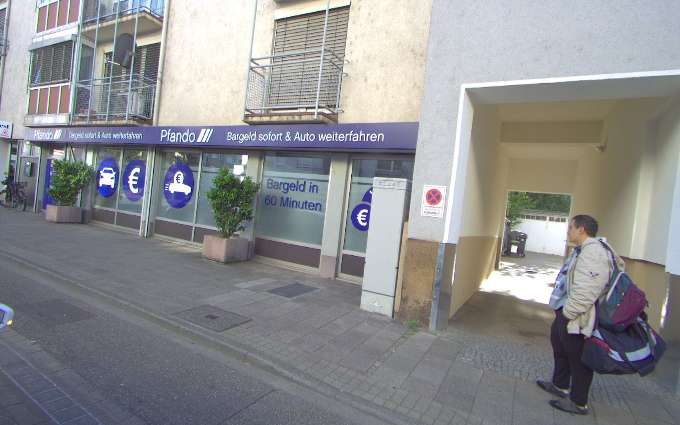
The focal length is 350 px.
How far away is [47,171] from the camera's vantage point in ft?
41.7

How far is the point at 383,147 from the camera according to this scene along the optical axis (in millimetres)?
5983

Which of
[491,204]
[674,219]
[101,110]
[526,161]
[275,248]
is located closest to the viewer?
[674,219]

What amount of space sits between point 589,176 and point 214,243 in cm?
985

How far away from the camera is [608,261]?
2.71 metres

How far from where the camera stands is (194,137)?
324 inches

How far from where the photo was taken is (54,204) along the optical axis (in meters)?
12.4

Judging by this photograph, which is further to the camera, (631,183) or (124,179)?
(124,179)

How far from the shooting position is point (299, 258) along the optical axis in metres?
7.41

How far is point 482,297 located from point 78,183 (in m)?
11.9

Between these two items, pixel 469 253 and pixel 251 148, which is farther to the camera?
pixel 251 148

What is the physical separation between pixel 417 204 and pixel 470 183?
127 centimetres

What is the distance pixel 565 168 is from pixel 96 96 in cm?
1613

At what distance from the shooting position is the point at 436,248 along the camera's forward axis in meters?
4.54

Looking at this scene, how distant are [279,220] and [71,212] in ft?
23.8

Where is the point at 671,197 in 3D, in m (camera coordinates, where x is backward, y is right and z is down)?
(-4.15, 3.92, -0.28)

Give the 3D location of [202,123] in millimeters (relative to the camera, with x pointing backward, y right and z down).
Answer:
(-8831, -3516, -2399)

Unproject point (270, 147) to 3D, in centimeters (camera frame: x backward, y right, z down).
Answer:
(-716, -145, -147)

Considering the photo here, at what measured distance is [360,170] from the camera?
24.0 feet

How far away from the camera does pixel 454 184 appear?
452 cm

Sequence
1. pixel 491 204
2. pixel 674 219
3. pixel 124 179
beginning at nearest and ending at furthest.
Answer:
pixel 674 219 → pixel 491 204 → pixel 124 179

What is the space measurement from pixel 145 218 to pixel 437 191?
8347 mm

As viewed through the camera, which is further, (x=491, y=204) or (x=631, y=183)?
(x=491, y=204)
